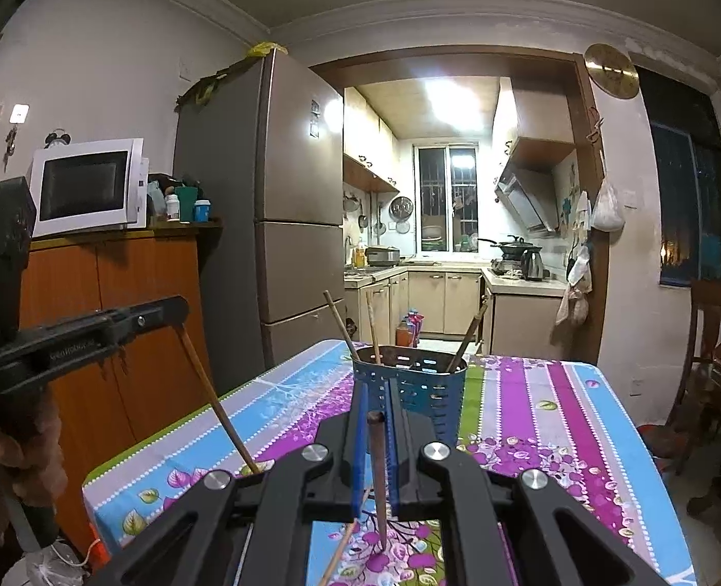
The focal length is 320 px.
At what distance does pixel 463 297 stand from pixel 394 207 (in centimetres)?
135.4

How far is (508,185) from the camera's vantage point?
2.443 m

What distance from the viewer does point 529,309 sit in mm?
1597

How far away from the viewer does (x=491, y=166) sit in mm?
3264

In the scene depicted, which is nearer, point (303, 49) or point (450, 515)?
point (450, 515)

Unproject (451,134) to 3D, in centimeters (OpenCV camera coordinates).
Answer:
(103.1, -186.4, 324.7)

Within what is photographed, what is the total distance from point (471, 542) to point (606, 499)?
388 mm

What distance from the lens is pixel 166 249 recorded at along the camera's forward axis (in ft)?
2.931

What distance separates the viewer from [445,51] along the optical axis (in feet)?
4.216

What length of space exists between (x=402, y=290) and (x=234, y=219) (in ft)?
7.161

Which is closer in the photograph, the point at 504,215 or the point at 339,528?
the point at 339,528

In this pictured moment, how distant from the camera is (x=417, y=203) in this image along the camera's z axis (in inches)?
144.51

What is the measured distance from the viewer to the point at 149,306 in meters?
0.164

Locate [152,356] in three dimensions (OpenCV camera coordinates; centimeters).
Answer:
(-66.6, 18.8, 83.3)

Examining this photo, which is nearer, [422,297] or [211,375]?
[211,375]

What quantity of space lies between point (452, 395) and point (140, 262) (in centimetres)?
93.0

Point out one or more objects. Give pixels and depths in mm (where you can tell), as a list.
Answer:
- blue perforated utensil holder (426, 387): 354 mm
- orange cabinet (147, 270): 824 mm
- brown chopstick (378, 479)

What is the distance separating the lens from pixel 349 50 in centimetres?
144.9
